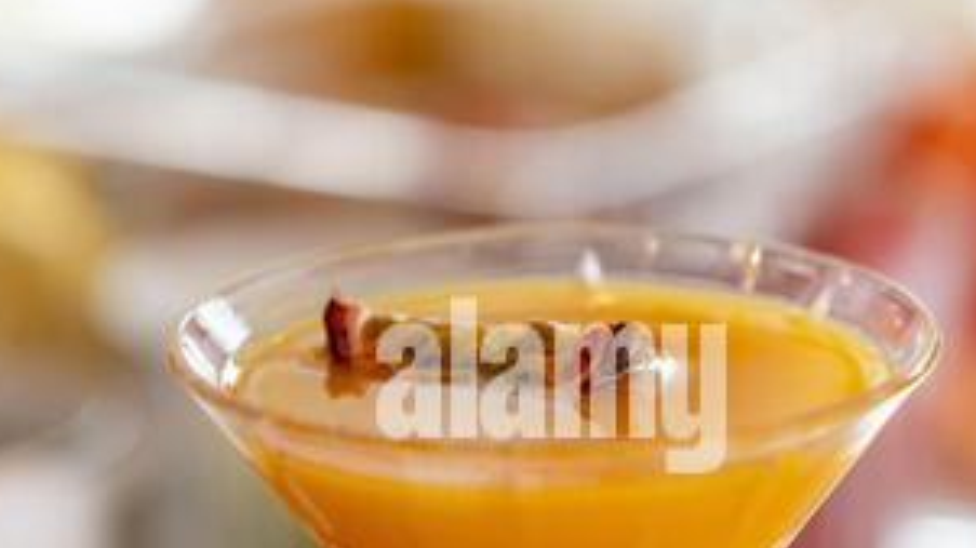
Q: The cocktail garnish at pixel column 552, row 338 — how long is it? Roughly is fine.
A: Approx. 0.04 metres.
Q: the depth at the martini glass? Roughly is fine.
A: Approx. 0.51 metres.
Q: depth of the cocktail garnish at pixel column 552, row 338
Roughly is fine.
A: Approx. 0.52 metres.
